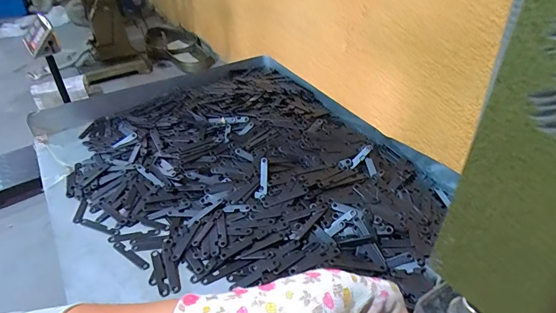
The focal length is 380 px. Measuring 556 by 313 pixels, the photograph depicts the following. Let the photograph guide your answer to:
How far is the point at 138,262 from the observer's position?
0.37 meters

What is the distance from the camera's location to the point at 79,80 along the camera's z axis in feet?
7.04

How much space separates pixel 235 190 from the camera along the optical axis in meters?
0.43

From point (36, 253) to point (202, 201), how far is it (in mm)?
1482

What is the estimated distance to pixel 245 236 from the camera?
377 millimetres

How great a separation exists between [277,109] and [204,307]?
1.129 feet

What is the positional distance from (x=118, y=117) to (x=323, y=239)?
0.39 meters

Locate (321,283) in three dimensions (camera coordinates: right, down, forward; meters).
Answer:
(0.028, 0.082, 0.242)

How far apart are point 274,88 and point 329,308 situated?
1.320 ft

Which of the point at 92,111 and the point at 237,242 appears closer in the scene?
the point at 237,242

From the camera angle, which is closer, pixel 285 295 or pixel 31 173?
pixel 285 295

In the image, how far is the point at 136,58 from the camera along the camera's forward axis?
2477 millimetres

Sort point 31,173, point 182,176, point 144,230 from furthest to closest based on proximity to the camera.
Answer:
point 31,173, point 182,176, point 144,230

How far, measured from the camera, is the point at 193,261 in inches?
14.43

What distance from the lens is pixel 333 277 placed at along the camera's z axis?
24.7 centimetres

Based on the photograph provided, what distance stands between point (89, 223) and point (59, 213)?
4.0 centimetres

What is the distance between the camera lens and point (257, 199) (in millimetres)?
420

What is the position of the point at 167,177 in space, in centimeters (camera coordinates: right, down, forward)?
(-13.5, 2.5, 45.7)

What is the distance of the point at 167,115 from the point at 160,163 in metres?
0.12

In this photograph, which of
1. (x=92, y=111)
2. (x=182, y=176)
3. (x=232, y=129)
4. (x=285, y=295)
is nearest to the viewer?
(x=285, y=295)

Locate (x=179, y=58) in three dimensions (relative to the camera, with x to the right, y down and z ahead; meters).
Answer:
(-0.667, -0.667, 2.550)

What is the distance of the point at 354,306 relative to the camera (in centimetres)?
24.2

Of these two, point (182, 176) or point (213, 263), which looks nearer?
point (213, 263)
